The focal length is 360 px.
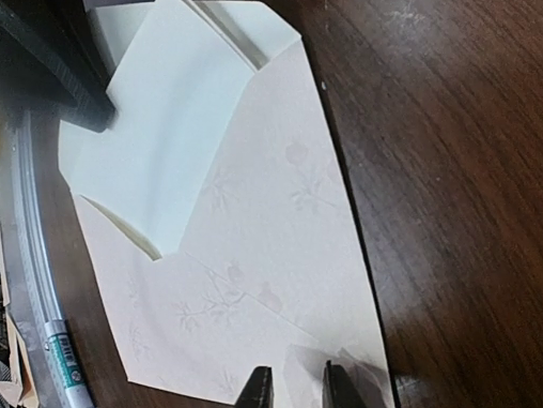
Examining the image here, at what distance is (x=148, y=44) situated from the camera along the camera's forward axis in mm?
113

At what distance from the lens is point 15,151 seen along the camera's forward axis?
0.430 meters

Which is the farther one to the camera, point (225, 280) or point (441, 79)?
point (225, 280)

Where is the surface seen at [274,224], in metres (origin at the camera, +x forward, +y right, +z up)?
(0.109, 0.001, -0.006)

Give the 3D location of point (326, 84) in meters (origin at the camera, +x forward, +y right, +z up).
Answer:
(0.095, 0.015, 0.033)

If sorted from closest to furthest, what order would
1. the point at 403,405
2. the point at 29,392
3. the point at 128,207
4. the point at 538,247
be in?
the point at 538,247 → the point at 403,405 → the point at 128,207 → the point at 29,392

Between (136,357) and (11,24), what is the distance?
0.171m

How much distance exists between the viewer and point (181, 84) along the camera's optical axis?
0.387 feet

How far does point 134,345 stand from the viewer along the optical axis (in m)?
0.179

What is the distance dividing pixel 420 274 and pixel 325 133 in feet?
0.145

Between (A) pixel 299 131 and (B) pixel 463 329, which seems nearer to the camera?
(B) pixel 463 329

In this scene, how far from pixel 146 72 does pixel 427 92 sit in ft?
0.310

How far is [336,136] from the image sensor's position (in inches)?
3.70

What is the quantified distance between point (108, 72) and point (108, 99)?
0.038 ft

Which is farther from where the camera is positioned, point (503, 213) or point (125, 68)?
point (125, 68)

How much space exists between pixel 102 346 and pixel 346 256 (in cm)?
20.1

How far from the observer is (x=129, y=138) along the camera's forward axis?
0.139 m

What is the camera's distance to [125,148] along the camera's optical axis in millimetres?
143

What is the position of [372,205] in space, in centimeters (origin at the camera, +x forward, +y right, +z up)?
(8.7, 2.5, 0.0)

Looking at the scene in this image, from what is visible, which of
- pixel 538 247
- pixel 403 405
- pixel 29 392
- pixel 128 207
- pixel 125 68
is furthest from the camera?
pixel 29 392

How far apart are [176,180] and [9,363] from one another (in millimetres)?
1031

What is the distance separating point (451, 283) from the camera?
74 mm

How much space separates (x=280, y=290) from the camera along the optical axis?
0.108 m
